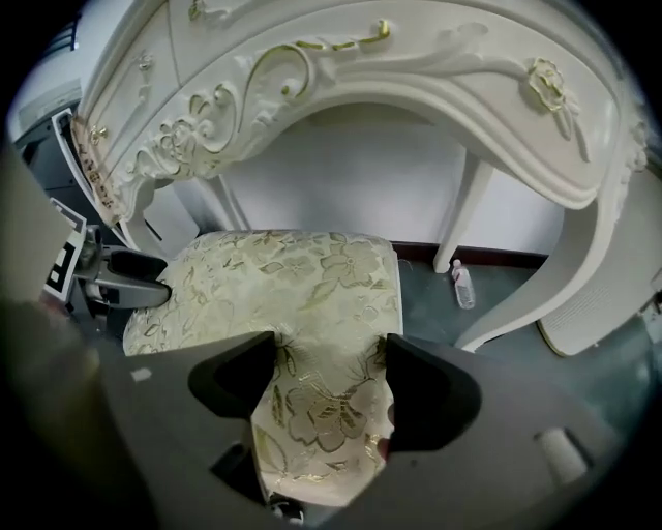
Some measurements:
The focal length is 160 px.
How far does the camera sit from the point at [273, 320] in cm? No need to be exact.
approx. 10 cm
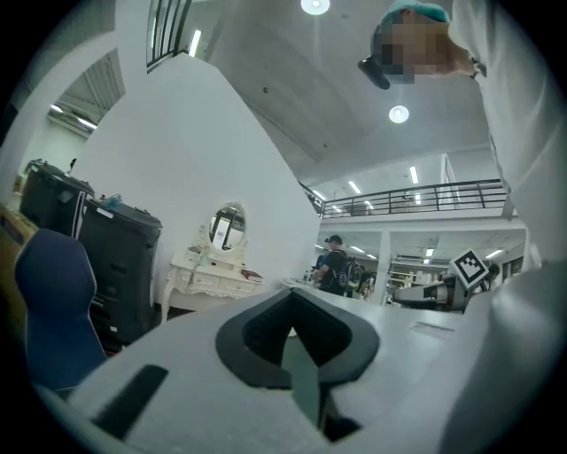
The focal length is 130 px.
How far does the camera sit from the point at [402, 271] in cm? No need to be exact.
approx. 305 cm
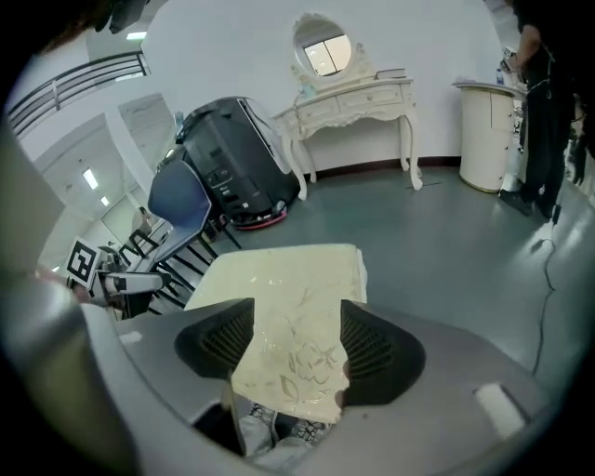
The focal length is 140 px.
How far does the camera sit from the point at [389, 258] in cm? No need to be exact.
approx. 61 cm
